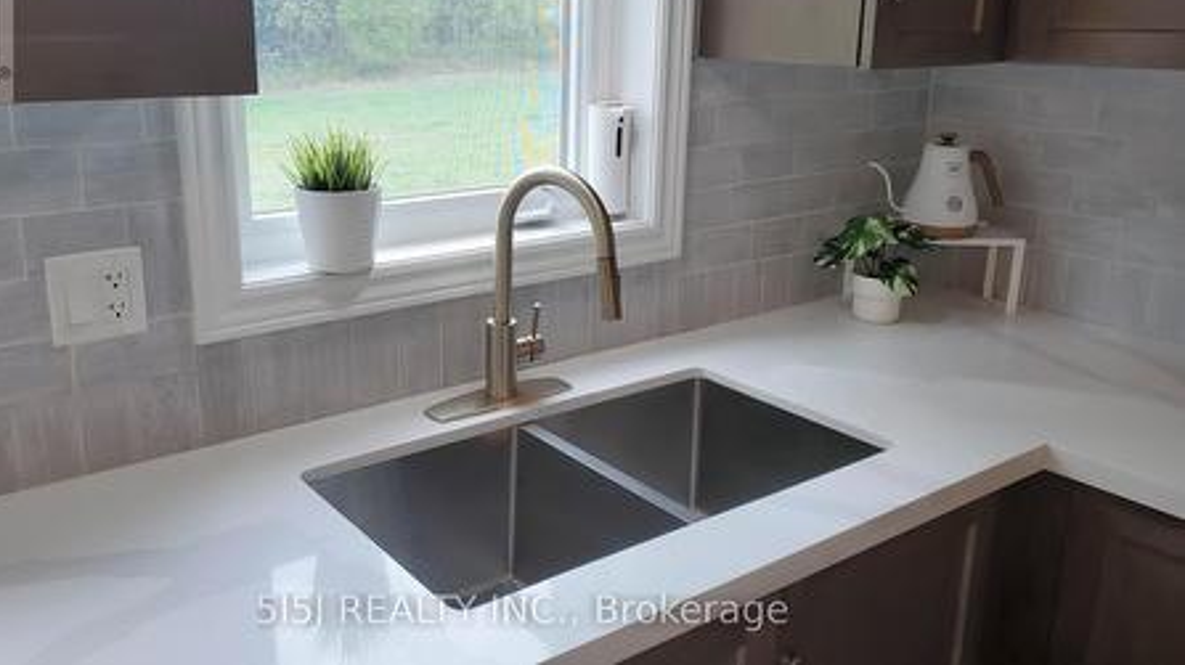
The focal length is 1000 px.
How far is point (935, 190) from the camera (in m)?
1.860
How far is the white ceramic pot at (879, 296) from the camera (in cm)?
186.5
